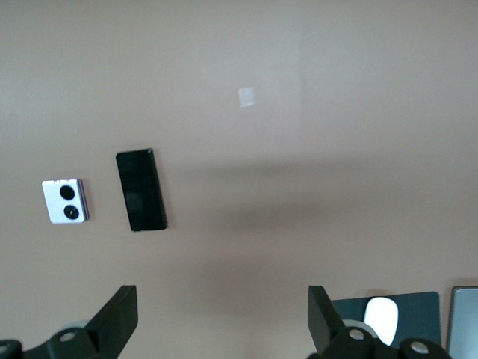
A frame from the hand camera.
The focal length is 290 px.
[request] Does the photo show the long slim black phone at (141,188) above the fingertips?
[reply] yes
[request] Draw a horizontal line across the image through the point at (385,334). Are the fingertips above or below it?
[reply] above
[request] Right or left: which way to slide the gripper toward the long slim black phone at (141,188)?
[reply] left
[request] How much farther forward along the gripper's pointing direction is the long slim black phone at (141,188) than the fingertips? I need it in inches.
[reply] 15.1 in
